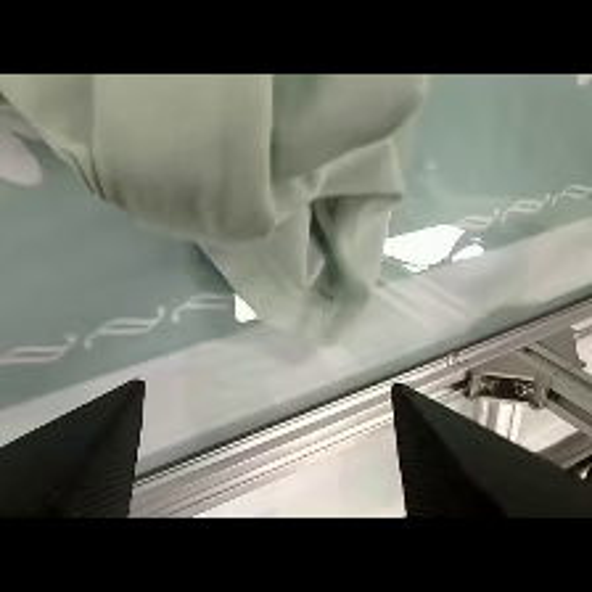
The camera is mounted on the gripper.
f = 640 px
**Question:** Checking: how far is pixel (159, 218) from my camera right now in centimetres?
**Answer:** 23.3 centimeters

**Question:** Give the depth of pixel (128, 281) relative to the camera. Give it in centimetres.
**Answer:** 24.7 centimeters

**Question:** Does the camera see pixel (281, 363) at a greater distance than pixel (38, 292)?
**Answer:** yes

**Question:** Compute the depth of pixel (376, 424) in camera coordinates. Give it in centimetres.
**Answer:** 35.5 centimeters

